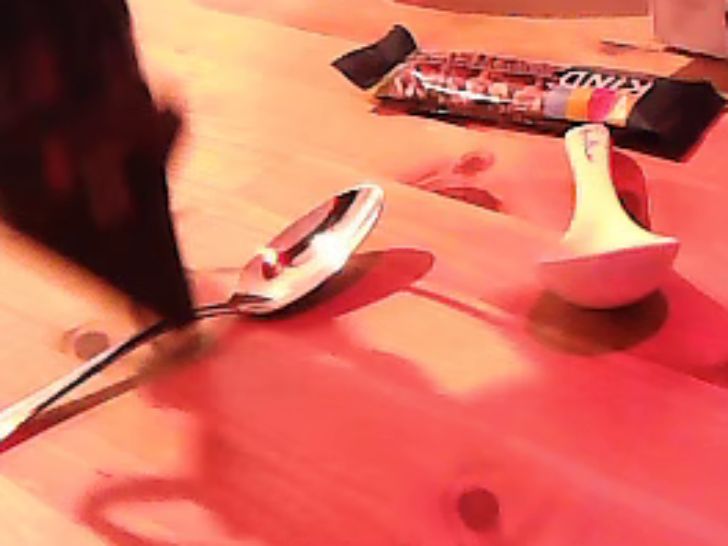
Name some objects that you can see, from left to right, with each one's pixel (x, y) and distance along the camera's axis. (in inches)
1. white plastic scoop: [602, 257], 14.7 in
2. black snack bar: [663, 117], 18.9 in

